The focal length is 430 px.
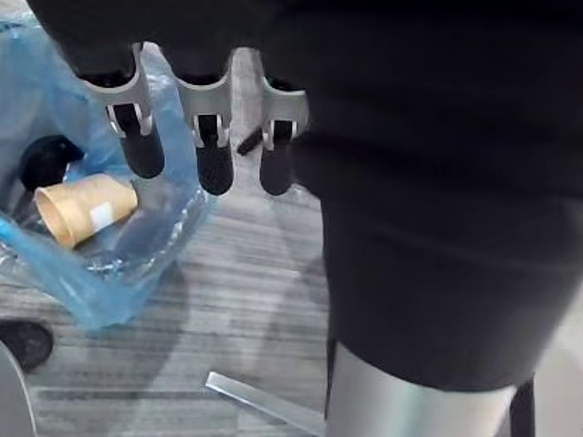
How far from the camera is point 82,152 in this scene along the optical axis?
0.554 metres

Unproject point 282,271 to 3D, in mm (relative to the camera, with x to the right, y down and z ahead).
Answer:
(-14, 89, 700)

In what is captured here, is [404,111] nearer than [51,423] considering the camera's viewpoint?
Yes

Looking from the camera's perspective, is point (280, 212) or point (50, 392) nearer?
point (50, 392)

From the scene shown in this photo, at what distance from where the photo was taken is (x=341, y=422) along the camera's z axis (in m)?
0.075

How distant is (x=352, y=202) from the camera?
0.062 m

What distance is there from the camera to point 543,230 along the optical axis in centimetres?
5.2

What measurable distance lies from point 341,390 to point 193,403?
0.586 m

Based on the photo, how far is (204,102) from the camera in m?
0.155

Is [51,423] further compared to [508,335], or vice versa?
[51,423]

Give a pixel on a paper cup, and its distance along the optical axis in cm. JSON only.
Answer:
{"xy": [85, 209], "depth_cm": 53.8}

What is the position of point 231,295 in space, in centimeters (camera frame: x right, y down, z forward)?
(-9.2, 12.0, 65.2)

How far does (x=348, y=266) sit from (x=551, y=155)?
0.031m

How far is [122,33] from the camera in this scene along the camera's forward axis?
0.083m

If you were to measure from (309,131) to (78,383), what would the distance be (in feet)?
1.923

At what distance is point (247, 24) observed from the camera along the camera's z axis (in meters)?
0.073

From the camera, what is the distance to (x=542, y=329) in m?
0.060

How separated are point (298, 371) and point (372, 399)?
0.641 metres
